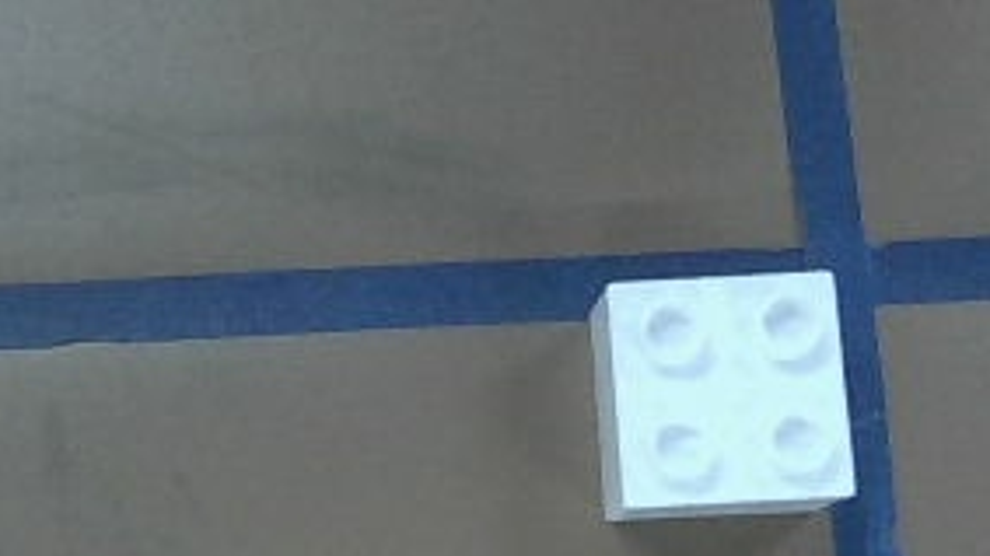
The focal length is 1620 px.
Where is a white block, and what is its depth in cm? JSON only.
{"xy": [722, 403], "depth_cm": 22.2}
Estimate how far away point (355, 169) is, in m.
0.250
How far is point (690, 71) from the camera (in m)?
0.253
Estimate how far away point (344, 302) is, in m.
0.247
